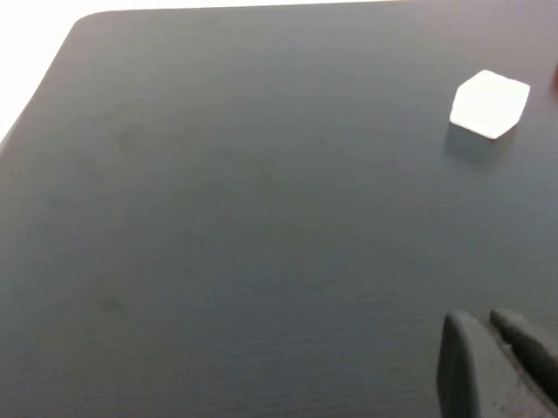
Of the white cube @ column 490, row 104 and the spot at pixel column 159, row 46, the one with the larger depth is the spot at pixel column 159, row 46.
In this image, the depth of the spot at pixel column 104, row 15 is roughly 54.6 centimetres.
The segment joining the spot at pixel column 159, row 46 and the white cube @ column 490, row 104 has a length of 29.2 centimetres.
